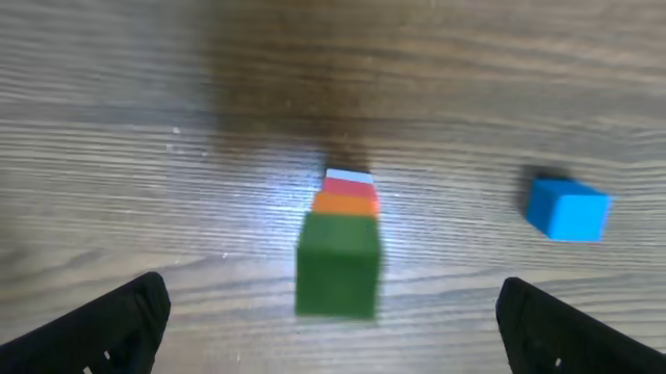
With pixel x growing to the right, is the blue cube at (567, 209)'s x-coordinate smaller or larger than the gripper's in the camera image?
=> Larger
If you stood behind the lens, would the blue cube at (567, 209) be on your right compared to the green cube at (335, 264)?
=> Yes
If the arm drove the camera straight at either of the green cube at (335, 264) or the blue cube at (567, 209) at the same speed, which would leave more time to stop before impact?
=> The blue cube
